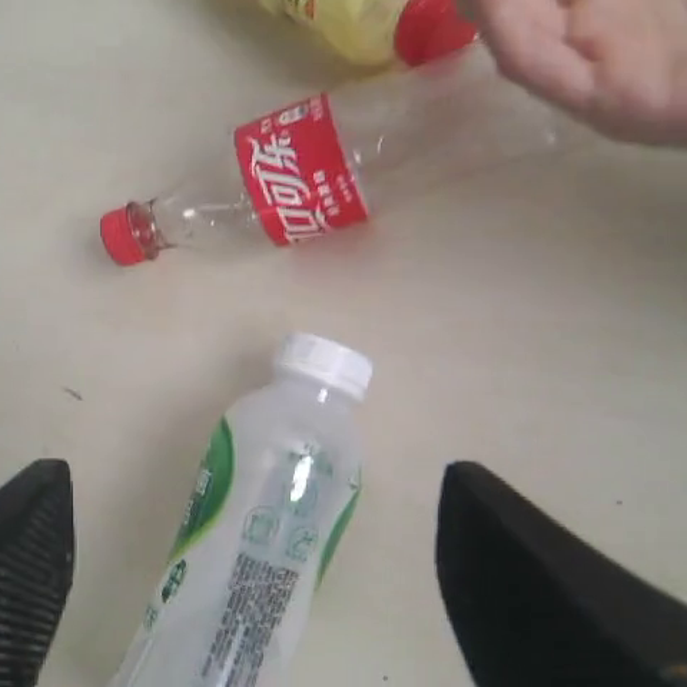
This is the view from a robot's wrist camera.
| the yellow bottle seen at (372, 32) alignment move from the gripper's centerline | 0.059 m to the right, 0.082 m up |
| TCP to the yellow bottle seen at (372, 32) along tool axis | 0.270 m |
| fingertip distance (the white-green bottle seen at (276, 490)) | 0.137 m |
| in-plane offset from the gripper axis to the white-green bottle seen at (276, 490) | 0.008 m to the right, 0.074 m down |
